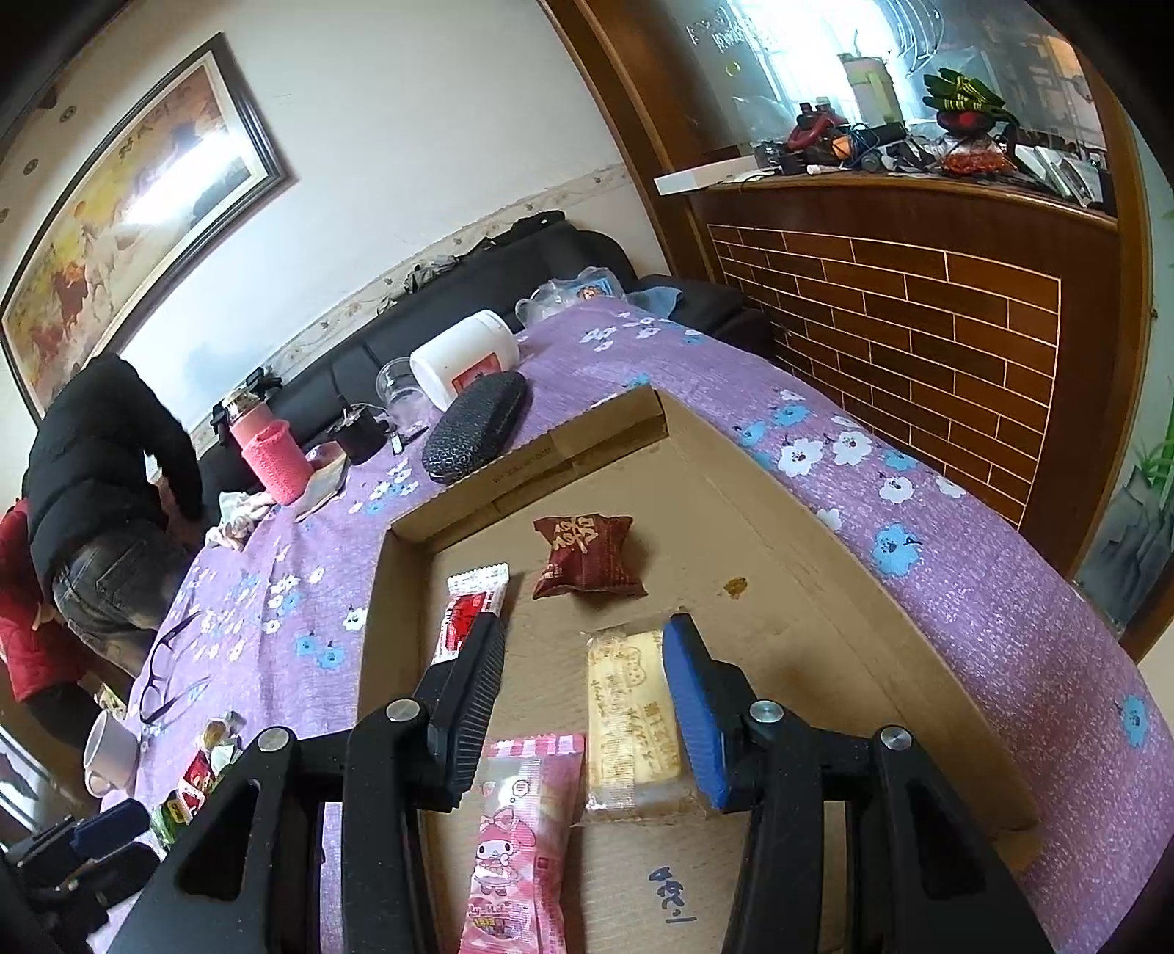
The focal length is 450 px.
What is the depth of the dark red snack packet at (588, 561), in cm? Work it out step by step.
Real span: about 3.7 cm
Opposite edges: (587, 515), (589, 592)
Span in pixels = sqrt((589 - 587)^2 + (592 - 515)^2) = 77 px
Depth = focal length * real span / span in pixels = 450 * 3.7 / 77 = 21.6 cm
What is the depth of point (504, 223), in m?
1.43
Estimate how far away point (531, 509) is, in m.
0.30
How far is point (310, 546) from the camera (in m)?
0.41
